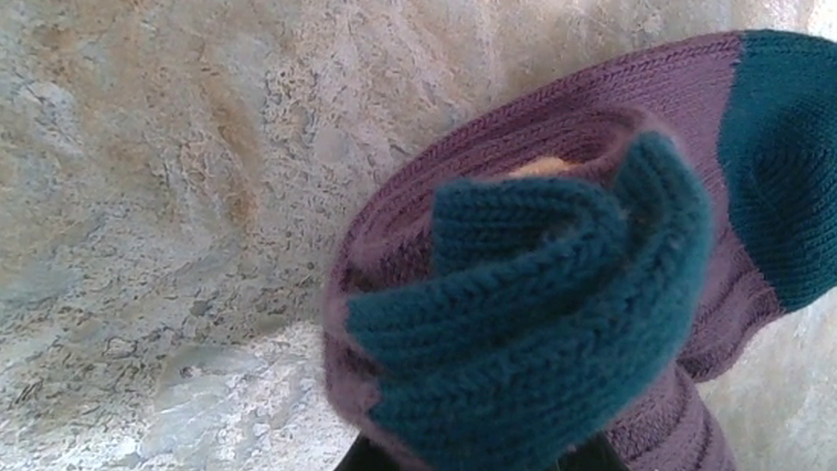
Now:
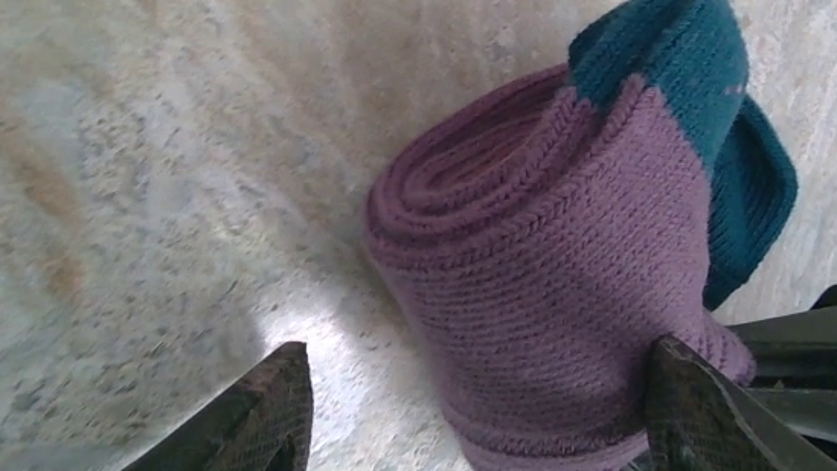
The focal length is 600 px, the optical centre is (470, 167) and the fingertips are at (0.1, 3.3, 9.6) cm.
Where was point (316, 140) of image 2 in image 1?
[462, 109]
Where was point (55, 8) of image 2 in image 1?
out of view
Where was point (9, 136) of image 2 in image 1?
[212, 80]
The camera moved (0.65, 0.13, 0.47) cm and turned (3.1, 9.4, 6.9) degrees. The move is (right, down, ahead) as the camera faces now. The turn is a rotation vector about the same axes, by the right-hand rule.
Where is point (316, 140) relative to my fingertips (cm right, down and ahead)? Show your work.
In image 1: (462, 109)
Lens distortion: small
Without the rotation = (462, 109) rotated by (-3.1, -9.4, -6.9) degrees = (358, 148)
Shift in x = 358 - 316 = 42 px
Pixels from centre = 358 - 470 = -112 px
Depth = (focal length * move right - pixels from centre * move ahead) / shift = (600 * 0.65 - (-112) * 0.47) / 42 = (390 - (-52.64)) / 42 = 442.64 / 42 = 10.5 cm
Right of the camera = (x - centre x) * depth / focal length = (316 - 470) * 10.5 / 600 = -2.7 cm
Down from the camera = (y - centre y) * depth / focal length = (140 - 167) * 10.5 / 600 = -0.5 cm
From the fingertips = (right, down, depth) - fingertips = (-2.7, -0.5, 10.5) - (0.1, 3.3, 9.6) = (-2.8, -3.8, 0.9) cm
Between the fingers? no
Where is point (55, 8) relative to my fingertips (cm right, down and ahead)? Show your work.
In image 1: out of view, so can't triangulate
Depth by eye ~ 7.8 cm
Right of the camera = (x - centre x) * depth / focal length = (55 - 470) * 7.8 / 600 = -5.4 cm
Down from the camera = (y - centre y) * depth / focal length = (8 - 167) * 7.8 / 600 = -2.1 cm
From the fingertips = (right, down, depth) - fingertips = (-5.4, -2.1, 7.8) - (0.1, 3.3, 9.6) = (-5.5, -5.4, -1.8) cm
Between the fingers? no
